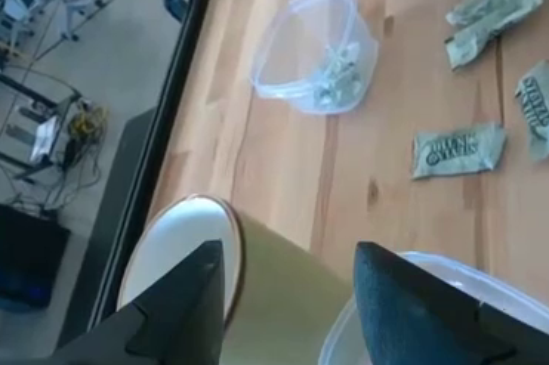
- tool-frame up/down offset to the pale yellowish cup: Down by 3 inches.
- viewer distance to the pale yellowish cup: 9 inches.
